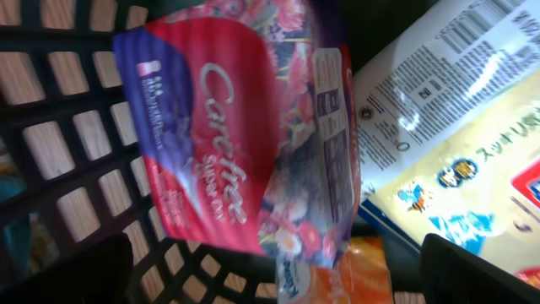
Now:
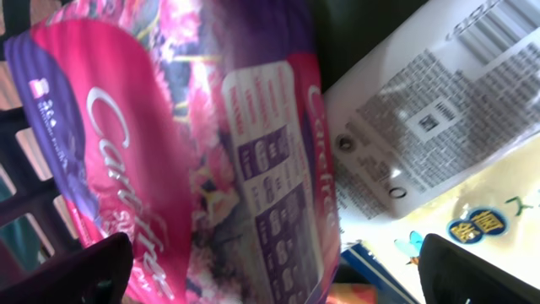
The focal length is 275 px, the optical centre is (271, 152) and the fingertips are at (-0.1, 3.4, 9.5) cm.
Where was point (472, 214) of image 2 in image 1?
[454, 164]
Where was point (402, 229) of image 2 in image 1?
[405, 180]
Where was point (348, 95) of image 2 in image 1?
[370, 77]
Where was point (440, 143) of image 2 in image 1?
[432, 107]
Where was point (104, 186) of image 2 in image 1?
[203, 134]
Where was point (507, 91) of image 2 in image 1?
[472, 70]
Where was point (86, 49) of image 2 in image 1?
[207, 38]
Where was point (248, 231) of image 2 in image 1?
[319, 151]
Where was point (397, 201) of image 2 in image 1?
[403, 153]
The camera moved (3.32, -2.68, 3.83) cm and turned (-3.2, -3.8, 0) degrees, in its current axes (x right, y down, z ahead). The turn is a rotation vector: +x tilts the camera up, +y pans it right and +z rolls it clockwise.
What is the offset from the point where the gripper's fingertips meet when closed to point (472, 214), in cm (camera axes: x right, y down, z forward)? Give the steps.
Same point in image 1: (454, 164)
Lens distortion: small
With the camera's turn undone = (454, 164) rotated by (3.2, 3.8, 0) degrees = (481, 149)
Disparity in y = 149 - 214 = -65 px
Pixels from centre = 149 - 152 = -3 px
Depth = (focal length · move down - pixels from centre · move ahead) / disparity = (275 · (-2.68) - (-3) · 3.83) / (-65) = (-737 - (-11.49)) / (-65) = -725.51 / (-65) = 11.2 cm
Right of the camera = (x - centre x) · depth / focal length = (472 - 271) · 11.2 / 275 = 8.2 cm
Down from the camera = (y - centre y) · depth / focal length = (214 - 152) · 11.2 / 275 = 2.5 cm
Offset = (right, down, depth) - fingertips = (8.2, 2.5, 11.2) - (-0.1, 3.4, 9.5) = (8.3, -0.9, 1.7) cm
Between the fingers? no
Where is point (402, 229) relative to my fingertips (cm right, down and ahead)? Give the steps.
Same point in image 1: (405, 180)
Lens distortion: small
With the camera's turn undone = (405, 180) rotated by (3.2, 3.8, 0) degrees = (428, 165)
Disparity in y = 165 - 229 = -64 px
Pixels from centre = 165 - 152 = 13 px
Depth = (focal length · move down - pixels from centre · move ahead) / disparity = (275 · (-2.68) - 13 · 3.83) / (-64) = (-737 - 49.79) / (-64) = -786.79 / (-64) = 12.3 cm
Right of the camera ≈ 6.0 cm
Down from the camera ≈ 3.5 cm
Offset = (right, down, depth) - fingertips = (6.0, 3.5, 12.3) - (-0.1, 3.4, 9.5) = (6.1, 0.1, 2.8) cm
Between the fingers? no
